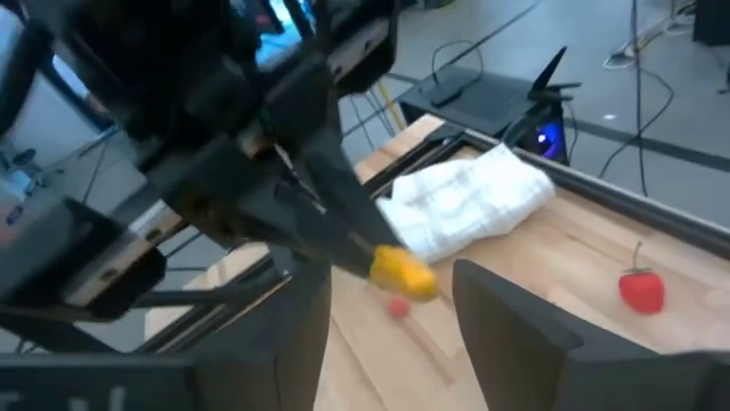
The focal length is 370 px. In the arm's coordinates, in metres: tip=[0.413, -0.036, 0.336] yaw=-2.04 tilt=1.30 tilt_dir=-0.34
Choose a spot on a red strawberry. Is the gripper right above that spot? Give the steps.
Red strawberry: at (640, 284)
Where the gripper would land: (399, 271)
Error right in the picture ≈ 0.154 m
Error up in the picture ≈ 0.172 m, ignoring height (the point only appears below the landing spot because of the viewpoint)
Picture right, in the arm's axes = (cos(yaw), sin(yaw)) = (cos(-2.04), sin(-2.04)) = (-0.452, -0.892)
Picture up, in the arm's axes = (-sin(yaw), cos(yaw)) = (0.892, -0.452)
Move = error right × picture right + error up × picture up = 0.154 × (-0.452, -0.892) + 0.172 × (0.892, -0.452) = (0.084, -0.215) m
Target = tip + move = (0.413, -0.036) + (0.084, -0.215) = (0.497, -0.251) m
Distance to move = √(0.084² + (-0.215)²) = 0.231 m
Lined up (within 0.02 m)? 0.231 ≥ 0.02, so no
